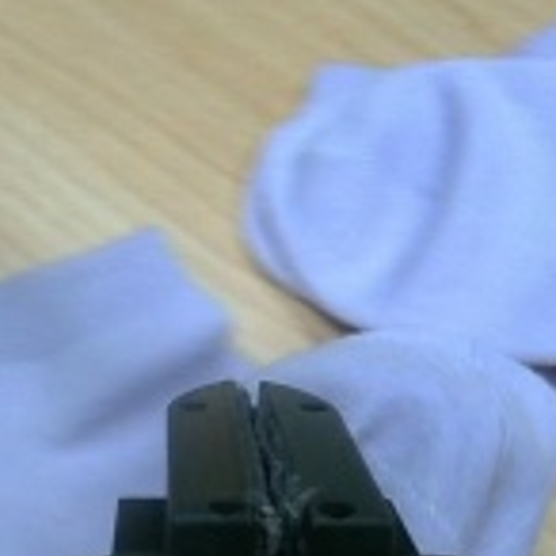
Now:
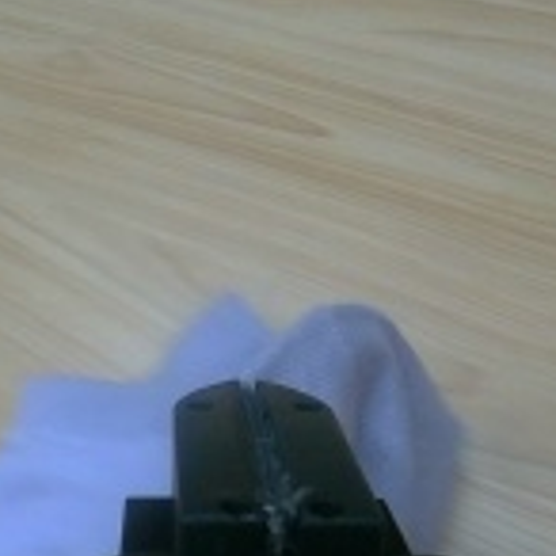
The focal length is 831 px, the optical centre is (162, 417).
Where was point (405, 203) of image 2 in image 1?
out of view
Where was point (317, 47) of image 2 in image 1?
out of view
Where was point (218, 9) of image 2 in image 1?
out of view
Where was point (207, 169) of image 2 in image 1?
out of view
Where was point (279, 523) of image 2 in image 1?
on the gripper
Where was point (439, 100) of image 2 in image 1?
out of view
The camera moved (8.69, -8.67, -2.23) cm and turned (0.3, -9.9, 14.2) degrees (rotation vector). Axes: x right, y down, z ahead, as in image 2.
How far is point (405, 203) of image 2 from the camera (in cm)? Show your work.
In image 1: out of view, so can't triangulate
Estimated depth: about 22.6 cm
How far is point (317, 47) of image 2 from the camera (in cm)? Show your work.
In image 1: out of view, so can't triangulate
Estimated depth: about 26.6 cm
